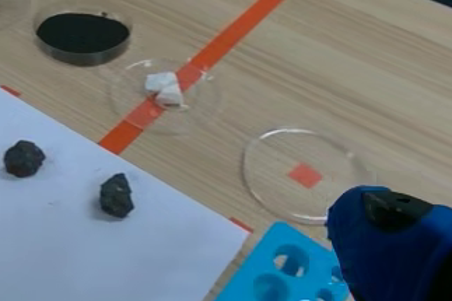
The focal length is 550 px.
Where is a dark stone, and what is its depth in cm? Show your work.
Location: (116, 203)
Edge pixels: (112, 178), (119, 217)
Apparent size = sqrt((119 - 112)^2 + (217 - 178)^2) = 40 px
Real size ≈ 2.8 cm
Depth = focal length * real size / apparent size = 550 * 2.8 / 40 = 38.5 cm
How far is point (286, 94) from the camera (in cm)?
47.0
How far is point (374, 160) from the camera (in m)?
0.43
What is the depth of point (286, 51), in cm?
51.0
